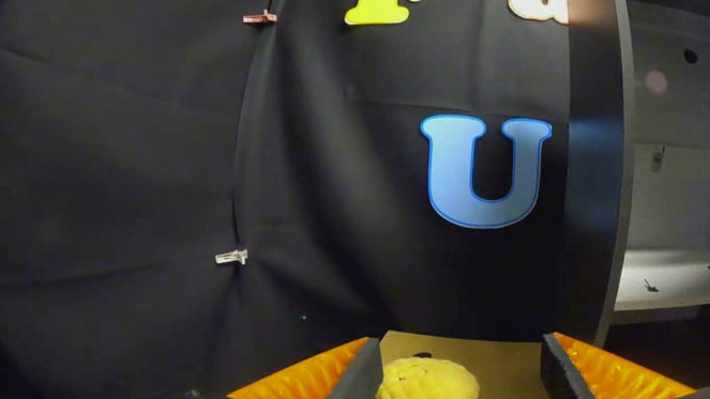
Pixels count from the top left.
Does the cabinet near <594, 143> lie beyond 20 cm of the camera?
yep
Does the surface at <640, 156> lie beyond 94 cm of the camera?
nope
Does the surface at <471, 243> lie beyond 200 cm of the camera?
nope
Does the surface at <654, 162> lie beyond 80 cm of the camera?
nope
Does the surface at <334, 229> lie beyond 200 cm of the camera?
nope
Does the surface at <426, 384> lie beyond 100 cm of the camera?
nope
